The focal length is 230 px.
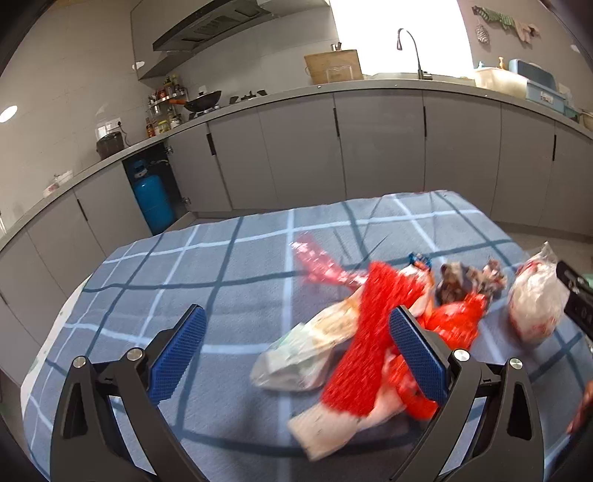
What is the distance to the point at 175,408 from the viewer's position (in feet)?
0.514

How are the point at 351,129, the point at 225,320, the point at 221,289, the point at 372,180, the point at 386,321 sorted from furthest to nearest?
the point at 372,180 > the point at 351,129 > the point at 221,289 > the point at 225,320 > the point at 386,321

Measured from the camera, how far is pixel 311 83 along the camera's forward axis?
4.431ft

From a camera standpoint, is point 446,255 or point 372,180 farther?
point 372,180

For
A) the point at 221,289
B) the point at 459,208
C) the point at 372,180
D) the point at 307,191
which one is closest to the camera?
the point at 221,289

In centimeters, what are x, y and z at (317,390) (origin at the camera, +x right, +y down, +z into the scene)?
(1.7, 12.5, 16.6)

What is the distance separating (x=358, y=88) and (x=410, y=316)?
1.083 m

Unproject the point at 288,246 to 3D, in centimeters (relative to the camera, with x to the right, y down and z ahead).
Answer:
(-1.3, 0.4, 34.6)

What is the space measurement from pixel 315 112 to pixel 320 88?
0.128 meters

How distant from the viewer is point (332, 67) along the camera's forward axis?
1.135 meters

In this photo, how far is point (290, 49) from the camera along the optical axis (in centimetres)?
122.7

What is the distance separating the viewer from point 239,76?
1471mm

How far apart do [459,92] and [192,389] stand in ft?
4.105

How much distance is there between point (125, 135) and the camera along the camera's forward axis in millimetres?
1453

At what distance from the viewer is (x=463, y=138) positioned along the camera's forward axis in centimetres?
77.9

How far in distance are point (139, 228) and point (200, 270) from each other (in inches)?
52.48

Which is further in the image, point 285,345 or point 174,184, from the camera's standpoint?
point 174,184

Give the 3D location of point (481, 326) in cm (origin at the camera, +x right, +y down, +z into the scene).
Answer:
(19.4, 8.7, 17.1)

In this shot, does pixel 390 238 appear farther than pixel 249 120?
No

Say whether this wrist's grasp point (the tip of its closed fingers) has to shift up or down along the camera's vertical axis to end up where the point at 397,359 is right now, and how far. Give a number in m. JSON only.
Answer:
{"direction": "down", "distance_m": 0.043}

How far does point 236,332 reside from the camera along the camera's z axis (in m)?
0.234

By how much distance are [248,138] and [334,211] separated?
103.9 centimetres

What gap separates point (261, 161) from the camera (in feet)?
4.192

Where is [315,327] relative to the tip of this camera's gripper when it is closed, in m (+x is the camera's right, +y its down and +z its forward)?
(0.013, 0.025, 0.024)

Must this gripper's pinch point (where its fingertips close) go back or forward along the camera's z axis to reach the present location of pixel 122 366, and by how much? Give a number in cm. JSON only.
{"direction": "back", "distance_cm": 7.9}

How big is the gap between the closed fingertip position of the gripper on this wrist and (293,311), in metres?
0.121
